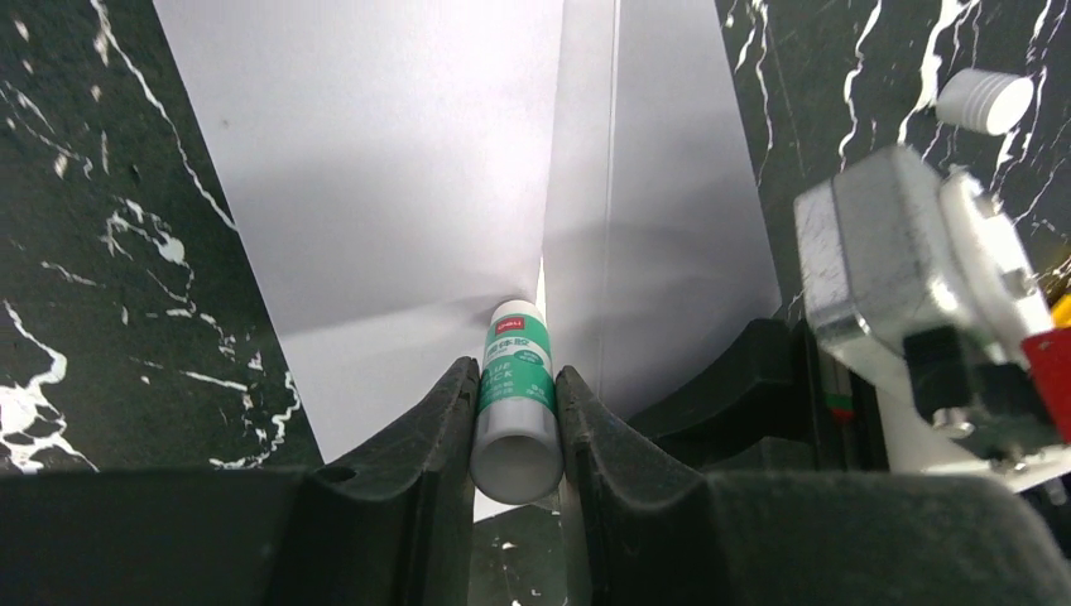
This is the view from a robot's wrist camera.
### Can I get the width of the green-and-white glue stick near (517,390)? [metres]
Something like 0.017 m.

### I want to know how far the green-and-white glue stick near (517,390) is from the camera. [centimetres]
That's 12.3 cm.

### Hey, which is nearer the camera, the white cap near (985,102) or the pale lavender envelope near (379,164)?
The pale lavender envelope is the nearer one.

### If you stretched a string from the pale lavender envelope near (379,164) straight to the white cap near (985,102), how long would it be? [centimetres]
21.5 cm

